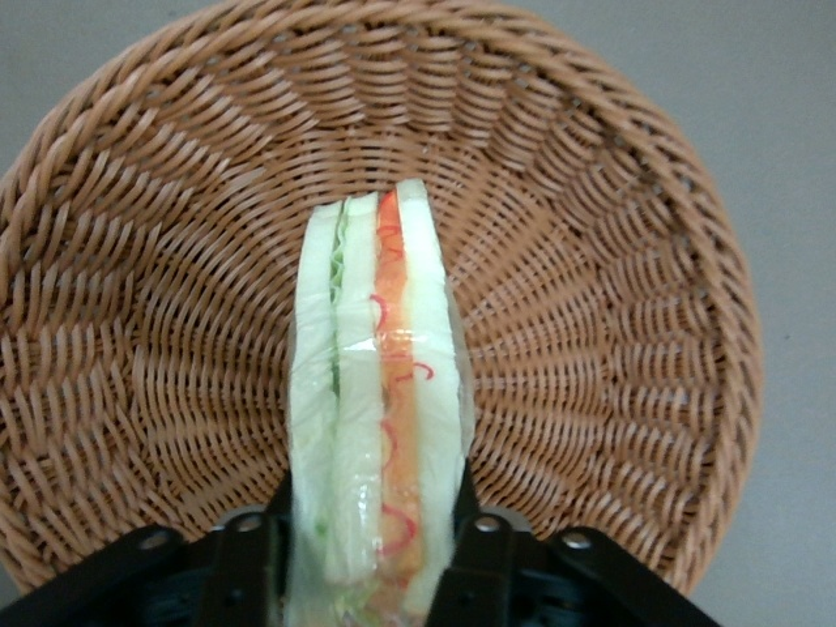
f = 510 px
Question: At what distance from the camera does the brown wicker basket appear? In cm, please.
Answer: 20.8

